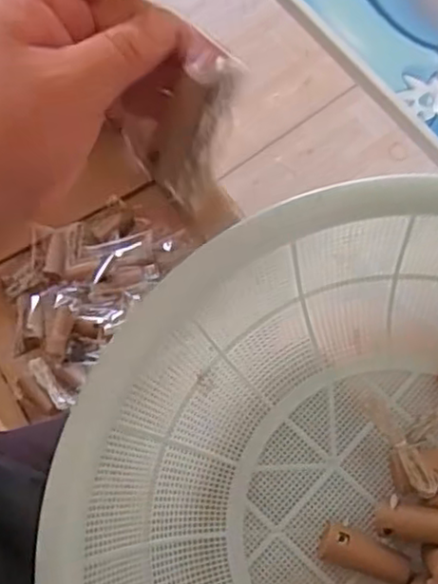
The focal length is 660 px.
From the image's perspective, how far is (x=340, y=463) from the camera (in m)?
0.378

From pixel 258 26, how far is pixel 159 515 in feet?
3.094

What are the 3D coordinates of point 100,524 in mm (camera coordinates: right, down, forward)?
(-52, 105, 299)

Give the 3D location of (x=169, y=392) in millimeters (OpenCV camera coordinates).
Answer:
(-24, 51, 333)

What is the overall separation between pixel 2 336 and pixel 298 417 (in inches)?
18.51

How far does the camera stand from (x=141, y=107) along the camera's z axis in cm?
33.1

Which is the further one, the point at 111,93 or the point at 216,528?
the point at 216,528

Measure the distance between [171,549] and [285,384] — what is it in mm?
112

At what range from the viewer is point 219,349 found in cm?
35.1

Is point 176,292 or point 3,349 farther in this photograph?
point 3,349

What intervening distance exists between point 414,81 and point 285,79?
0.701m

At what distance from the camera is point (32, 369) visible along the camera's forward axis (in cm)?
70.0

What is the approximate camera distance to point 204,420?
0.370m

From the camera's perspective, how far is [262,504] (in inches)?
14.79

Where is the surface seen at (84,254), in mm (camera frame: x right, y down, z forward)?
(-146, -40, 752)

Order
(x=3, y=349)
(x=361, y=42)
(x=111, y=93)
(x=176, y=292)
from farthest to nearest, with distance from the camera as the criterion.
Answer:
(x=3, y=349) > (x=361, y=42) > (x=176, y=292) > (x=111, y=93)

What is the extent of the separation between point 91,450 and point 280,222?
0.133 m

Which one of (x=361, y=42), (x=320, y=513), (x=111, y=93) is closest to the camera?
(x=111, y=93)

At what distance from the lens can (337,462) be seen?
37.8 centimetres

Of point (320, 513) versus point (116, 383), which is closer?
point (116, 383)

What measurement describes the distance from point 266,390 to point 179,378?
7.3cm

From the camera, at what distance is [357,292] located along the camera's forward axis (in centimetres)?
36.9

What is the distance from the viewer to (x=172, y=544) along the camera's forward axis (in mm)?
354
